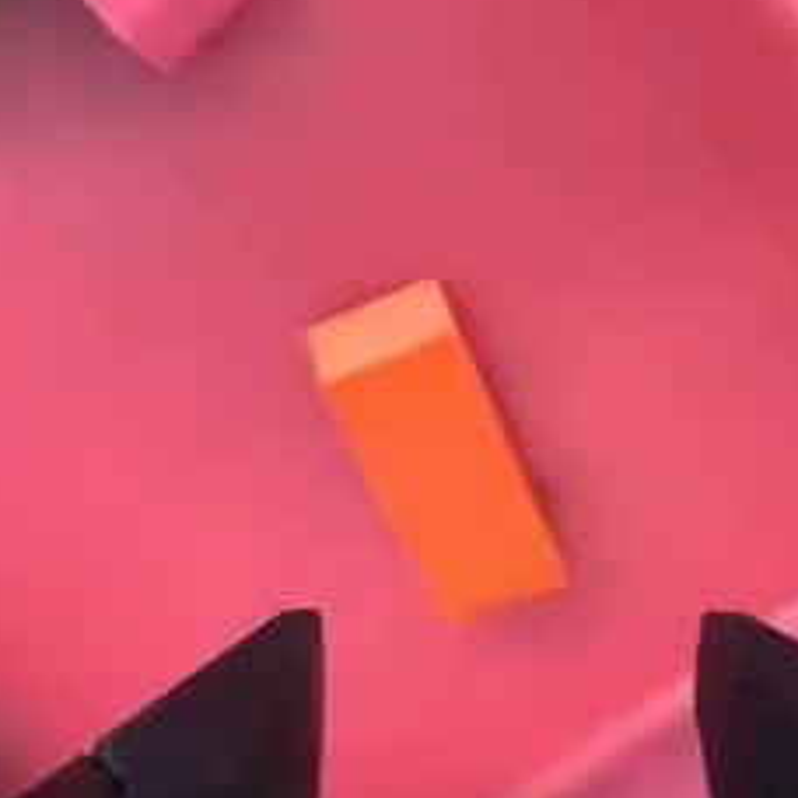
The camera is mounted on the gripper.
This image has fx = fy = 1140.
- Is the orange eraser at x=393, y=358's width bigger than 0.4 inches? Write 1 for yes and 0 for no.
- 1
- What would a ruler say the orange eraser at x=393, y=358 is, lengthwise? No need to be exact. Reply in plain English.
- Probably 2 inches.
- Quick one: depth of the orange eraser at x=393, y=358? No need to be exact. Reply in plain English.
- Roughly 6 inches.
